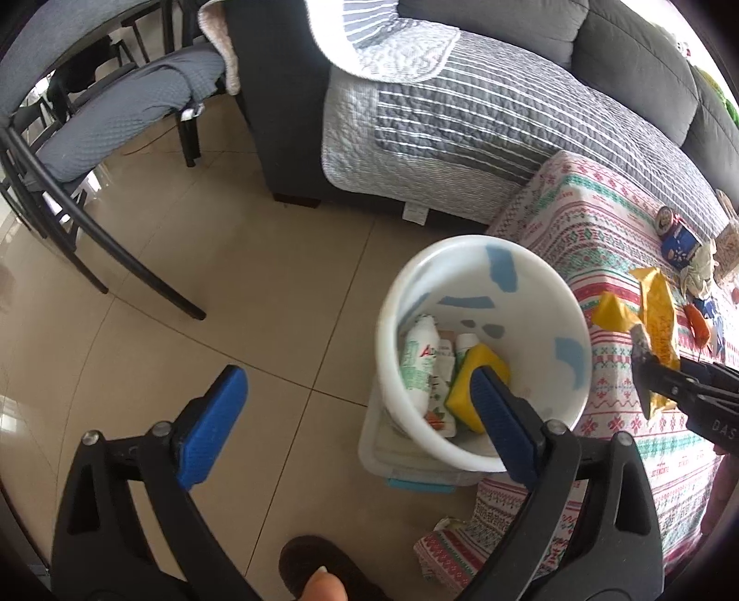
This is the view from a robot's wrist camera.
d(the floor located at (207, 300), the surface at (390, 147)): 465 millimetres
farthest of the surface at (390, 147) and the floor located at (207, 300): the floor located at (207, 300)
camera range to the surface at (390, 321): 185 millimetres
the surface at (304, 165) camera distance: 533 millimetres
